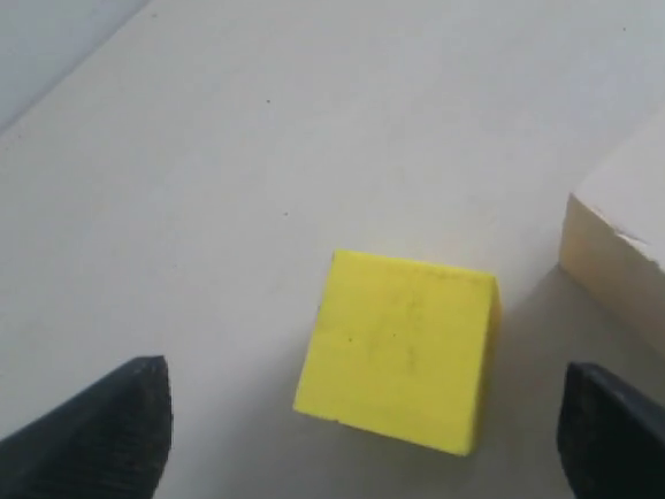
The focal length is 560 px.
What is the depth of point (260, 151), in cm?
30.2
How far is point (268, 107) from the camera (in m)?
0.310
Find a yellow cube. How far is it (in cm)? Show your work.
Pixel: (399, 355)
Endpoints: (381, 434), (424, 263)
Apparent size = sqrt((424 - 381)^2 + (434 - 263)^2) = 176 px
Physical size ≈ 5.8 cm
Distance from the camera = focal length * physical size / apparent size = 560 * 5.8 / 176 = 18.5 cm
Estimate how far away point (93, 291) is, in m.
0.301
